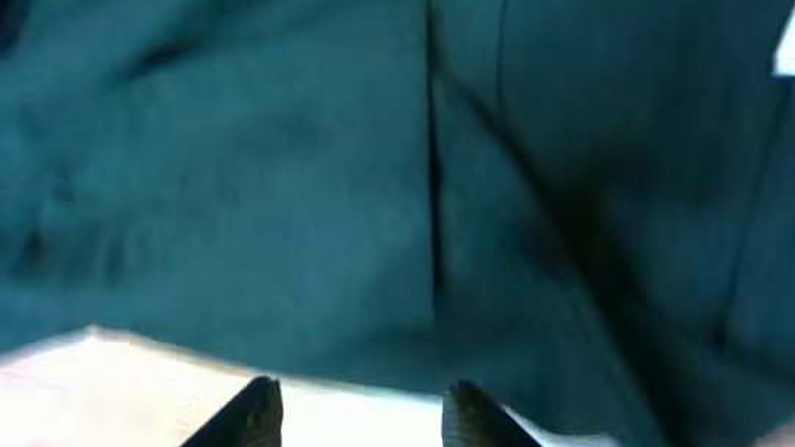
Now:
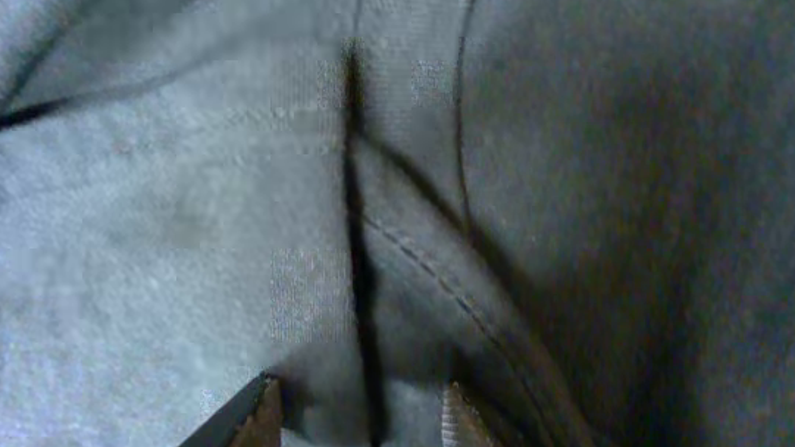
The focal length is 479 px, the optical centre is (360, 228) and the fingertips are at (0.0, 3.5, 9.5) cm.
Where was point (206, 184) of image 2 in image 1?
[320, 106]
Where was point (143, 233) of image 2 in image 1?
[266, 142]
